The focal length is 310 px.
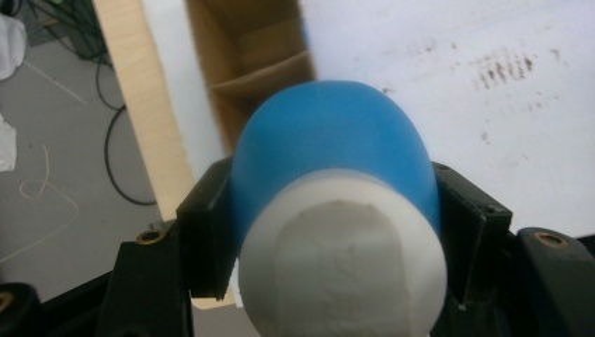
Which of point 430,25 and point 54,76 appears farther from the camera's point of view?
point 54,76

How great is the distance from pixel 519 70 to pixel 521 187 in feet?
0.499

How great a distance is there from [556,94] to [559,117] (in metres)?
0.029

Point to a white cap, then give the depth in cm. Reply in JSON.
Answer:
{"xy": [343, 259], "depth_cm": 5.7}

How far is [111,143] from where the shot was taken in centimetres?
120.2

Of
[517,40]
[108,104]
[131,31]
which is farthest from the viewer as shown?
[108,104]

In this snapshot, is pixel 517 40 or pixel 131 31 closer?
pixel 517 40

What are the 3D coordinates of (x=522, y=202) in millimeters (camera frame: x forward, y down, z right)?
(406, 46, 302)

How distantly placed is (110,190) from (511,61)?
1347 millimetres

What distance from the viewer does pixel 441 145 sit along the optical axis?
0.412 meters

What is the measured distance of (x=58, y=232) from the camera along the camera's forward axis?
1.278 meters

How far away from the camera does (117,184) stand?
1.217 meters

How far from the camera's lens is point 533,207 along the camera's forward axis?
40.5 centimetres

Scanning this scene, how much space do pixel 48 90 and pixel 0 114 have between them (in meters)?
0.246

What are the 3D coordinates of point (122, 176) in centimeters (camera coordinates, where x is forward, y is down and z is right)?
(121.0, 2.9, -69.9)

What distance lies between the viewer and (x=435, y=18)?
1.295 ft

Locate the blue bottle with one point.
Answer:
[330,150]

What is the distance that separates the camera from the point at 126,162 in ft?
3.940

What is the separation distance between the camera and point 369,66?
0.413 m
